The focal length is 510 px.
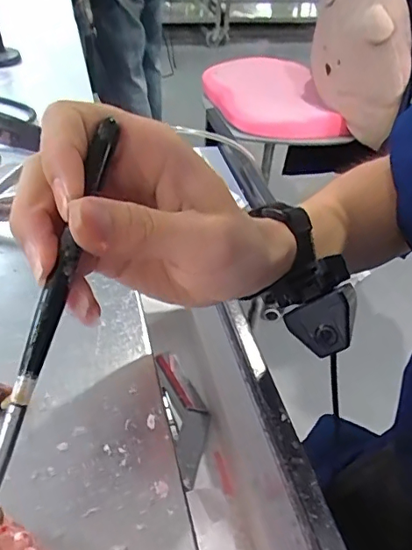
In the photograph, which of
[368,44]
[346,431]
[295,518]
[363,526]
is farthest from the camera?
[368,44]

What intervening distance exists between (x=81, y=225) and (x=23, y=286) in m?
0.14

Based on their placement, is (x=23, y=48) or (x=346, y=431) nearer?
(x=346, y=431)

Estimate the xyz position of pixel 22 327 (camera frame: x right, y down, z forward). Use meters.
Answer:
(-0.101, 0.029, 0.277)

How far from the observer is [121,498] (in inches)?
8.24

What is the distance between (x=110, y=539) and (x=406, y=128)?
33.9cm

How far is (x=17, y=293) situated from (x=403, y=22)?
1152 millimetres

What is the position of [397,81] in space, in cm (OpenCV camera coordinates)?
(43.0, -43.4, 120.3)

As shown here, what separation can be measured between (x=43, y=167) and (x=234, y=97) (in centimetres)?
134.6

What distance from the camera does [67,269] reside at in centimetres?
18.2

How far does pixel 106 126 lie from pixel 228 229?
0.06 metres

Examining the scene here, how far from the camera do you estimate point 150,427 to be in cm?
23.9

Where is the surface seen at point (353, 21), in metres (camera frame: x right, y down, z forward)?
(0.340, -0.583, 1.240)

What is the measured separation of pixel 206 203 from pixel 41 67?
65.6 centimetres

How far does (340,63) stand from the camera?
1.31 metres

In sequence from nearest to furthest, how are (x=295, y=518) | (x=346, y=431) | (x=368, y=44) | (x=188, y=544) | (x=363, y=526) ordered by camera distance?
1. (x=188, y=544)
2. (x=295, y=518)
3. (x=363, y=526)
4. (x=346, y=431)
5. (x=368, y=44)

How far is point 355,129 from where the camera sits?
128.5cm

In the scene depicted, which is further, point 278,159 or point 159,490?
point 278,159

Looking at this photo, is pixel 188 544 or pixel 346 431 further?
pixel 346 431

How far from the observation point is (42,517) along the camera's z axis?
0.651 ft

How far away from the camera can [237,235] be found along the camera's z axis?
0.702 feet

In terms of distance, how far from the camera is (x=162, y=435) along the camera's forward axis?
236 millimetres

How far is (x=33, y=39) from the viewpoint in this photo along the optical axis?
69.7cm
